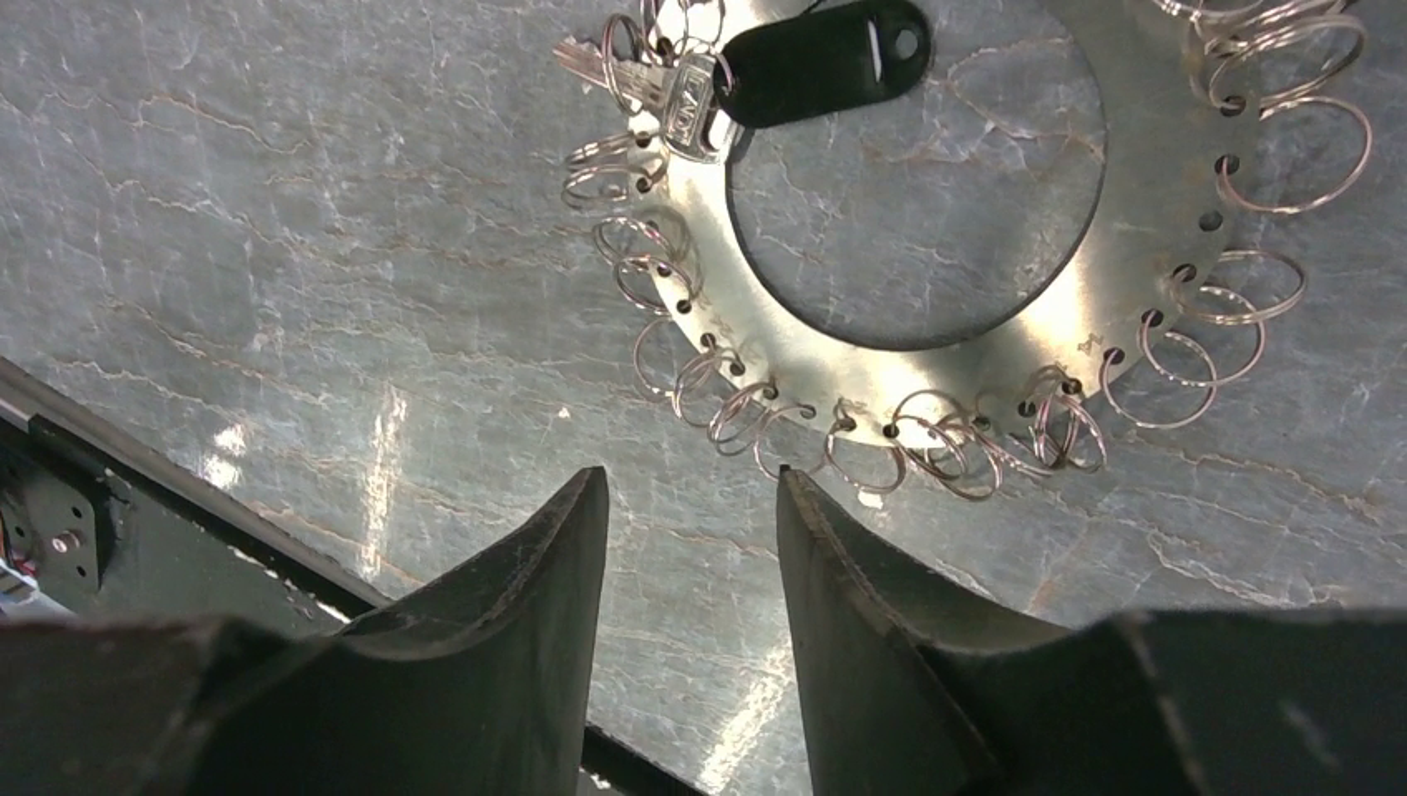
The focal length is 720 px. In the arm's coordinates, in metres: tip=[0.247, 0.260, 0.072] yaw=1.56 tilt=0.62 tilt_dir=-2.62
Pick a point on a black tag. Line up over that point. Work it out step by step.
Black tag: pixel (828, 62)
Spot straight below the gripper: (761, 393)
Error right in the image ≈ 0.015 m
Error up in the image ≈ 0.083 m
Image right, in the arm's axes = (cos(yaw), sin(yaw)) = (cos(1.56), sin(1.56)) = (0.011, 1.000)
Image up, in the arm's axes = (-sin(yaw), cos(yaw)) = (-1.000, 0.011)
Move = error right × image right + error up × image up = 0.015 × (0.011, 1.000) + 0.083 × (-1.000, 0.011) = (-0.083, 0.016) m
New position = tip + move = (0.247, 0.260) + (-0.083, 0.016) = (0.164, 0.276) m
Length of the move = √((-0.083)² + 0.016²) = 0.085 m
Lined up before moving (within 0.02 m)? 0.085 ≥ 0.02, so no
